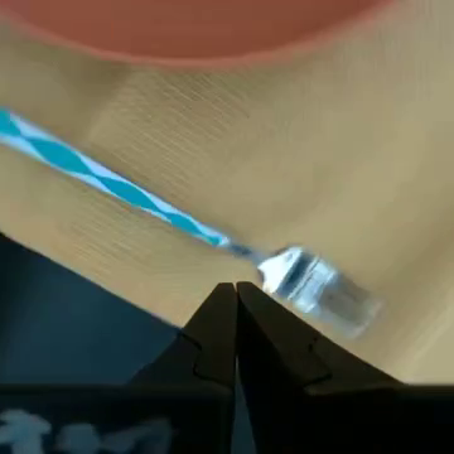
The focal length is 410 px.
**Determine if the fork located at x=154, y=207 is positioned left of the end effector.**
yep

